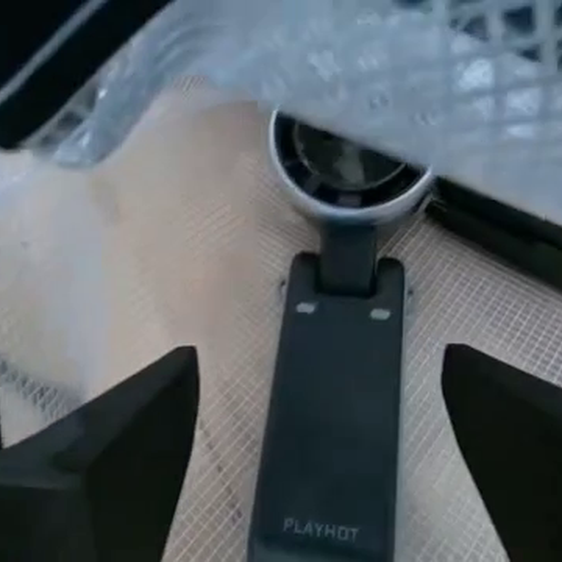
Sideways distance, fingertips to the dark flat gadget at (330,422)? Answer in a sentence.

The lateral offset of the dark flat gadget at (330,422) from the gripper fingertips is 0.2 in right.

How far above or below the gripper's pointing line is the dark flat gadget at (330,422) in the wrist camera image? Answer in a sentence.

To line the gripper up with the dark flat gadget at (330,422) in its own frame, it must move 1.5 in down.

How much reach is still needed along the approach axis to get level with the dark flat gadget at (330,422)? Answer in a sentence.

For the fingertips to be even with the dark flat gadget at (330,422), the arm must advance 1.4 in.

